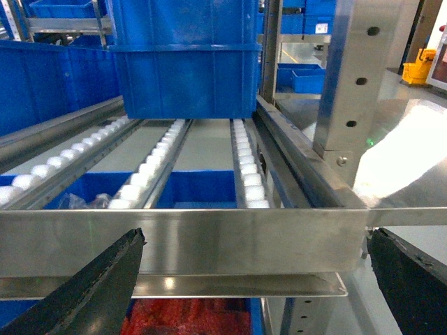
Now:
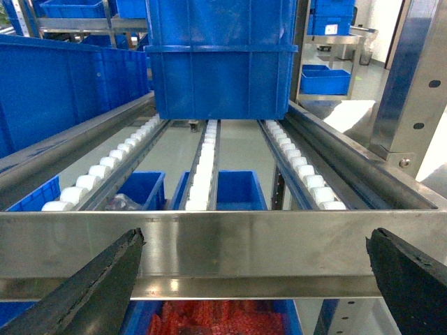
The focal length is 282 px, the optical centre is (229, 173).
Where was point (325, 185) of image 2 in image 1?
[261, 183]
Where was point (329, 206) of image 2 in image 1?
[255, 204]
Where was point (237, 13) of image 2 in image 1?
[200, 12]
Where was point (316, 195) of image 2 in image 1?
[246, 194]
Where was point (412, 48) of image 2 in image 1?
[339, 44]
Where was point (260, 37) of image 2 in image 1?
[223, 36]
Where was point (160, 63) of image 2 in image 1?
[125, 63]
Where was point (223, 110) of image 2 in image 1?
[189, 109]
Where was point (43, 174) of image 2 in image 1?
out of view
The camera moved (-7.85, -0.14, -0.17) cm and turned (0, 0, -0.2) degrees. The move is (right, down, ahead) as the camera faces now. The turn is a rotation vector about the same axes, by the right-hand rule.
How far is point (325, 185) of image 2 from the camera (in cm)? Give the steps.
Match in image 1: (261, 183)
Lens distortion: small
Corrected for the turn = (261, 183) rotated by (0, 0, 0.2) degrees = (261, 183)
Shift in x = 261 - 325 = -64 px
Pixels from centre = 261 - 229 = 32 px
Depth = (focal length * move right - pixels from centre * move ahead) / shift = (282 * (-7.85) - 32 * (-0.17)) / (-64) = (-2213.7 - (-5.44)) / (-64) = -2208.26 / (-64) = 34.5 cm
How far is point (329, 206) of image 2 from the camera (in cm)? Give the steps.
Match in image 1: (255, 204)
Lens distortion: small
Corrected for the turn = (255, 204) rotated by (0, 0, 0.2) degrees = (255, 204)
Shift in x = 255 - 329 = -74 px
Pixels from centre = 255 - 229 = 26 px
Depth = (focal length * move right - pixels from centre * move ahead) / shift = (282 * (-7.85) - 26 * (-0.17)) / (-74) = (-2213.7 - (-4.42)) / (-74) = -2209.28 / (-74) = 29.9 cm
